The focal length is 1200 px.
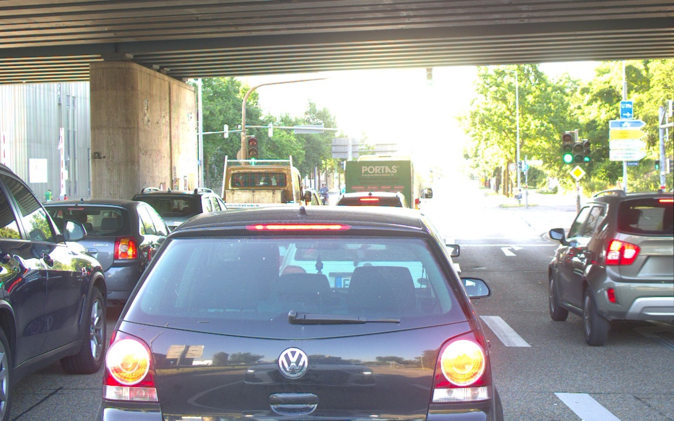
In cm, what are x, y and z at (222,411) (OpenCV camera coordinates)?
(-41, 74, 436)

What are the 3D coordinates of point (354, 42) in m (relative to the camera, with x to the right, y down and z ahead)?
(0.49, -4.00, 29.57)

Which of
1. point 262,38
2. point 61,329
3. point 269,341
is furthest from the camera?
point 262,38

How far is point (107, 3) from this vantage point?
74.2ft

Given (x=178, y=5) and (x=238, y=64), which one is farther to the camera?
(x=238, y=64)

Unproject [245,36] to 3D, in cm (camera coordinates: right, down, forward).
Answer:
(-207, -391, 2788)

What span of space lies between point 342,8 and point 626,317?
535 inches

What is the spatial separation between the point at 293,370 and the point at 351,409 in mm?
249

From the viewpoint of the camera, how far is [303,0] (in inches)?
880

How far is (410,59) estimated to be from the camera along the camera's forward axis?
112 feet

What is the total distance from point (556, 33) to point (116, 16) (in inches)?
417

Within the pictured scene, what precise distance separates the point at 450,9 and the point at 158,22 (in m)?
6.14

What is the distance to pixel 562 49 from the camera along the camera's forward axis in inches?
1271

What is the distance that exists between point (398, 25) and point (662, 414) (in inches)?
741

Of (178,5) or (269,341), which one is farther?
(178,5)

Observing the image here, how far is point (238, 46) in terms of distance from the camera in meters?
30.3

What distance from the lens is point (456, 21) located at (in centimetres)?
2620

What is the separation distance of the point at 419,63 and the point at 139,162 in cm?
938

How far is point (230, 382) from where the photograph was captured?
14.3 ft

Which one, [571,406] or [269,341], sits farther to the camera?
[571,406]

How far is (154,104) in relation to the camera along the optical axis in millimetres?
31331

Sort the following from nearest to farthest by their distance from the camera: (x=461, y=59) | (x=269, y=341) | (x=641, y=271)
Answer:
(x=269, y=341) → (x=641, y=271) → (x=461, y=59)

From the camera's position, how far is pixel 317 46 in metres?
30.1
